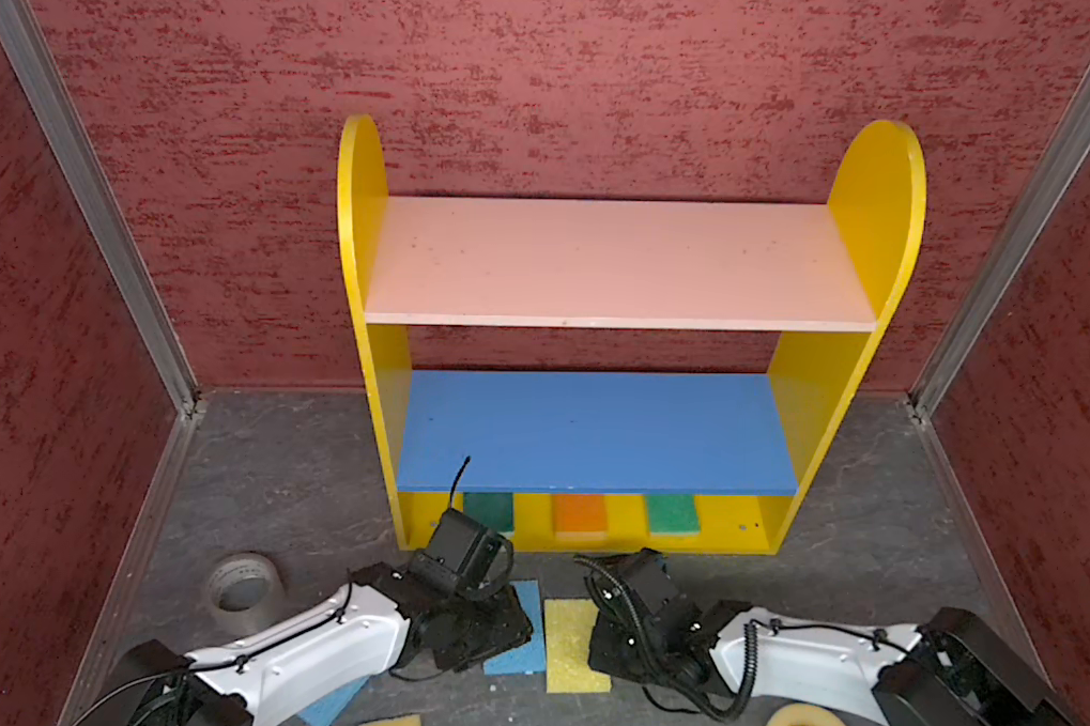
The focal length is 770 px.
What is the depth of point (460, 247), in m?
0.805
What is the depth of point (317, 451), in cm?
116.6
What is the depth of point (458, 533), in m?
0.712
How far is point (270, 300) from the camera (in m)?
1.131
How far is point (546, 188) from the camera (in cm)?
98.5
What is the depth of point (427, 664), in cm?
81.8
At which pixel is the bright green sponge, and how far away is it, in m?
(671, 514), 1.056 m
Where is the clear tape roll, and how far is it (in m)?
(239, 583), 1.008 m
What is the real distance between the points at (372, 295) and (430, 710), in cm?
48.0
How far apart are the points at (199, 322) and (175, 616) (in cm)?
45.5
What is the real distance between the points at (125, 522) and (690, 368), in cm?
87.8
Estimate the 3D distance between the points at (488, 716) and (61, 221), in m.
0.796
